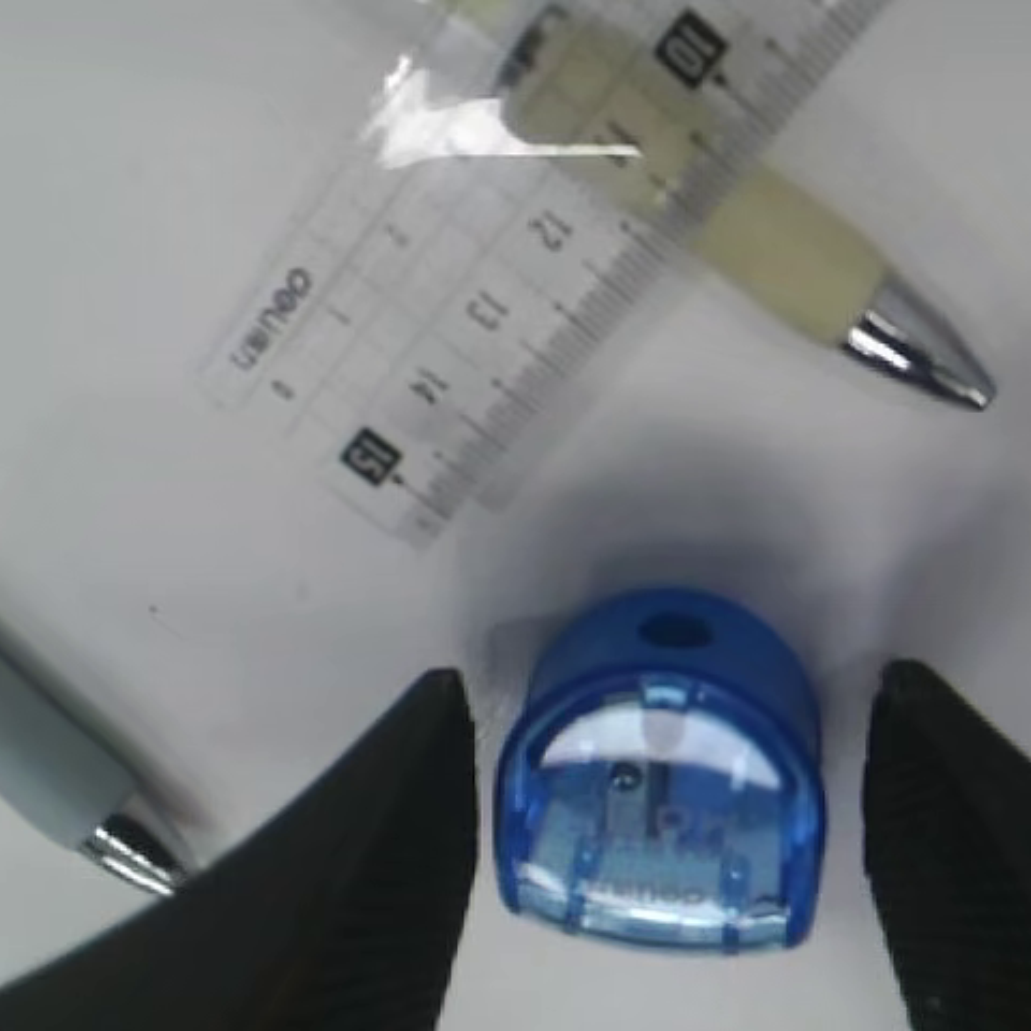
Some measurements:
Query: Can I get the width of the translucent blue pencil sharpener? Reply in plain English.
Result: That'd be about 3.5 cm.
